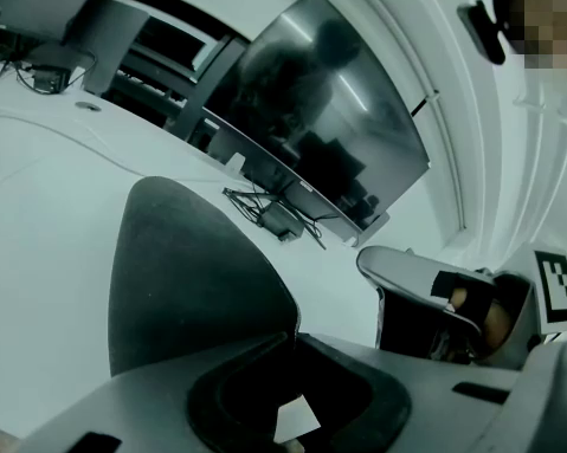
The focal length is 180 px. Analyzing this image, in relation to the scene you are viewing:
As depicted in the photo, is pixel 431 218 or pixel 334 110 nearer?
pixel 334 110

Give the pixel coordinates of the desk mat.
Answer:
(184,267)

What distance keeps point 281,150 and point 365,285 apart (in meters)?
0.48

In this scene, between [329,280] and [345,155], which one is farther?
[345,155]

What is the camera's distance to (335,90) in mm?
339

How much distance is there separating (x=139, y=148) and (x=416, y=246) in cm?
203.7

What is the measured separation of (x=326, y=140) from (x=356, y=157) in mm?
103

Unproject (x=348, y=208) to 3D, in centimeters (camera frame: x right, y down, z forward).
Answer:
(20.2, -5.8, 54.0)

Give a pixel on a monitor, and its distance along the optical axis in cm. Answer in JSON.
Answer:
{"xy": [320, 114], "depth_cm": 36.6}

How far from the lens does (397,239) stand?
1.36m

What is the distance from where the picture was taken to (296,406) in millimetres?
113

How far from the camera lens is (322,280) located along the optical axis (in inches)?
13.89

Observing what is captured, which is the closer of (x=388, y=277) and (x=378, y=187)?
(x=388, y=277)

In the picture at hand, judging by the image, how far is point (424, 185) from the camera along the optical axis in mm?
1099

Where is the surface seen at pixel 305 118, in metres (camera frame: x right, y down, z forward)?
(0.048, -0.238, 0.367)

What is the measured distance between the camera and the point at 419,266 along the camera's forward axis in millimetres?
102

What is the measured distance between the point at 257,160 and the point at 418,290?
0.51 metres

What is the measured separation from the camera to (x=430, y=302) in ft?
0.28

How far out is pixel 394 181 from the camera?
513 mm
